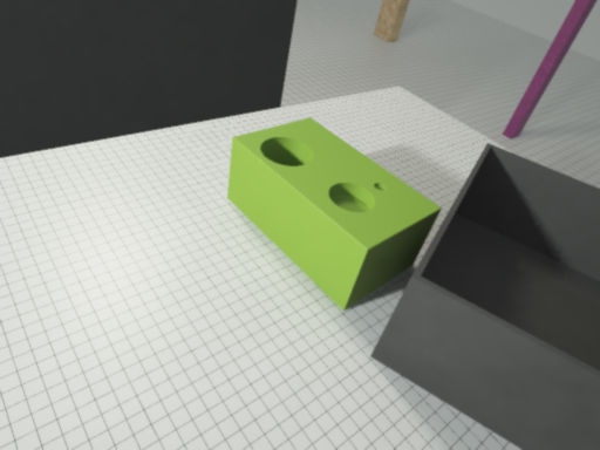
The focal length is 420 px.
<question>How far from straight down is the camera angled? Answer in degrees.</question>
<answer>50</answer>
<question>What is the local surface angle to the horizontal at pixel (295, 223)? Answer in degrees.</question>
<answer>90</answer>
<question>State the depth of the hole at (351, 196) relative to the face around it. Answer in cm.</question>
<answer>1.2</answer>
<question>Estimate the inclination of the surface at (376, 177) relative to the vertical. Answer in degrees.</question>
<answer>89</answer>
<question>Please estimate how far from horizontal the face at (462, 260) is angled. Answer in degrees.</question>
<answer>0</answer>
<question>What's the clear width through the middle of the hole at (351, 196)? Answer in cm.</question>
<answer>3.6</answer>
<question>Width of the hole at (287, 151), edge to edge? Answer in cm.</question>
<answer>4.5</answer>
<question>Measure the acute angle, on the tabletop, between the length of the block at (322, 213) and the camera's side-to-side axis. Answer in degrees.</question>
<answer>49</answer>
